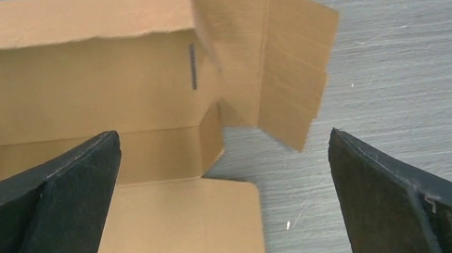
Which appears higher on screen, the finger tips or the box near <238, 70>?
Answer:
The box near <238, 70>
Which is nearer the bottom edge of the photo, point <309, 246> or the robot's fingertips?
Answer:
Point <309, 246>
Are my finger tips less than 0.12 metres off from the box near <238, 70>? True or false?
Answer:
False
